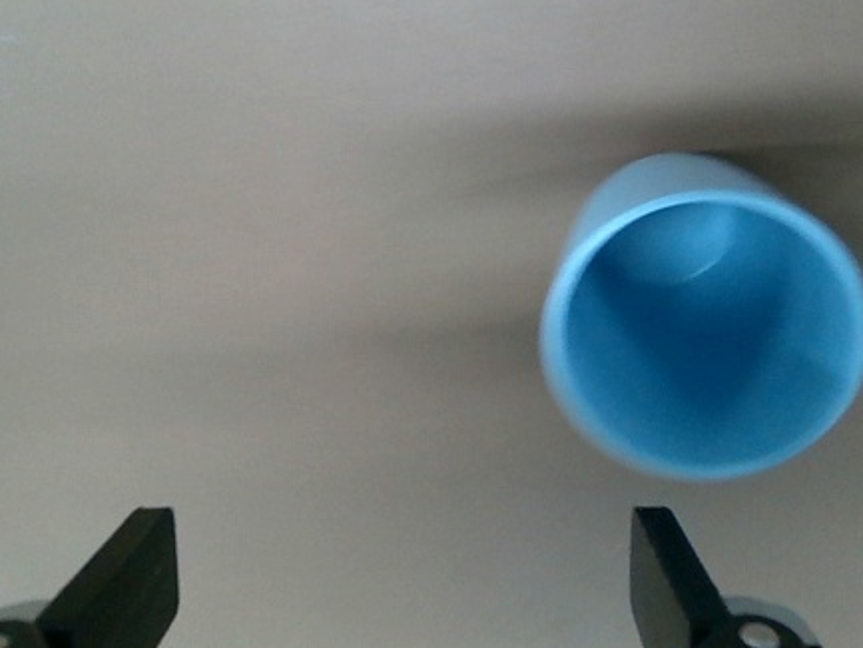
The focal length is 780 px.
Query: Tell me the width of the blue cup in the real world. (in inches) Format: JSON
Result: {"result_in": 3.4}
